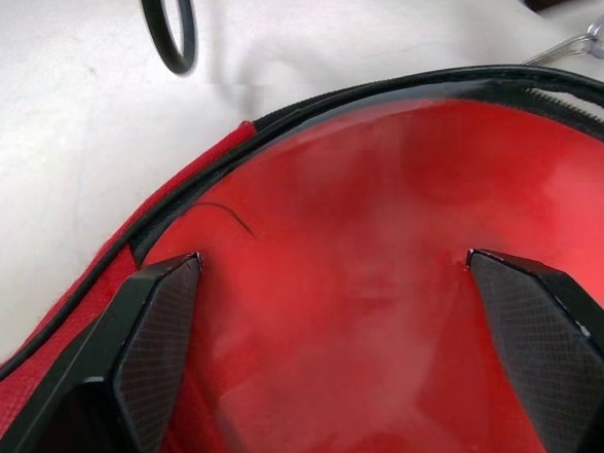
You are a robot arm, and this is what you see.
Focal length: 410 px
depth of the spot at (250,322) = 0.098 m
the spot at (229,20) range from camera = 0.133 m
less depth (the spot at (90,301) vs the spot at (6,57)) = the spot at (90,301)
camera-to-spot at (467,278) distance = 0.103 m
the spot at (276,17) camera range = 0.135 m
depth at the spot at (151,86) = 0.127 m
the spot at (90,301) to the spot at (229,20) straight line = 0.098 m
